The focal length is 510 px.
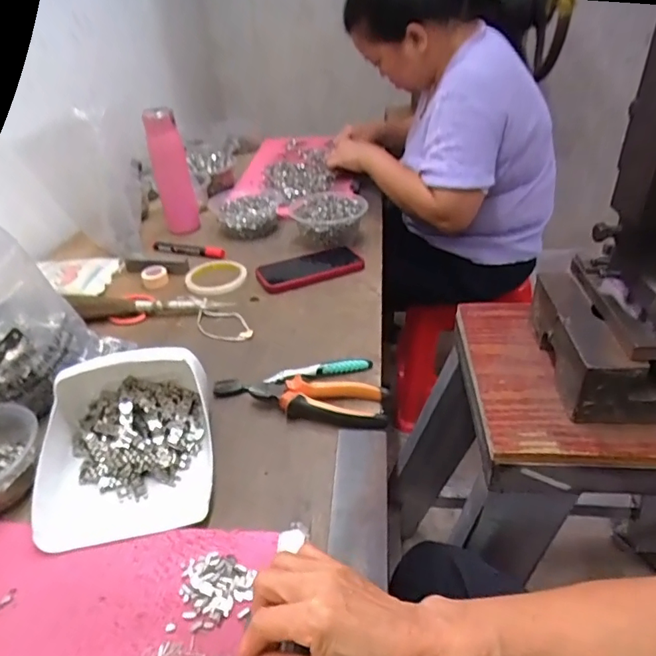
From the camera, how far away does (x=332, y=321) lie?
72.1 cm

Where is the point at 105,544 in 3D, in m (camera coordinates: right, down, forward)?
(-0.186, 0.182, 0.427)

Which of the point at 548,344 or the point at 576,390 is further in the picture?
the point at 548,344

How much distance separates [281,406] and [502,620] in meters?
0.297

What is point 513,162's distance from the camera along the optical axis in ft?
3.292

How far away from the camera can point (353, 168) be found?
1136 mm

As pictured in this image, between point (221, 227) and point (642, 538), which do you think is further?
point (642, 538)

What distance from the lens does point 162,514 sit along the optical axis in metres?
0.451

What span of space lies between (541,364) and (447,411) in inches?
8.71

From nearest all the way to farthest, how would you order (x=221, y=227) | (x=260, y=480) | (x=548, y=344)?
(x=260, y=480), (x=548, y=344), (x=221, y=227)

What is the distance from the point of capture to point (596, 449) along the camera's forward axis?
537 mm

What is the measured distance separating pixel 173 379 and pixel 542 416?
1.358 ft

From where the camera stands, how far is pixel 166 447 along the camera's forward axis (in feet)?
1.612

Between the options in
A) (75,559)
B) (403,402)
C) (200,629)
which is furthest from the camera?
(403,402)

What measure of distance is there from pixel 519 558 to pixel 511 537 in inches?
1.60

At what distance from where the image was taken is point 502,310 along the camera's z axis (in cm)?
76.4

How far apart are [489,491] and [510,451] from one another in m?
0.064

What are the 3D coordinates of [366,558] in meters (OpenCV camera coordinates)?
(0.030, 0.184, 0.406)

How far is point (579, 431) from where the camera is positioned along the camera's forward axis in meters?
0.557

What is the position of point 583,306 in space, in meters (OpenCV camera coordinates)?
(0.311, -0.026, 0.618)

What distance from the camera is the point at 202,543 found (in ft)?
1.383

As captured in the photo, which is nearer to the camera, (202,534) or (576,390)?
(202,534)

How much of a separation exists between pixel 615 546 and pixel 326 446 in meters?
0.953
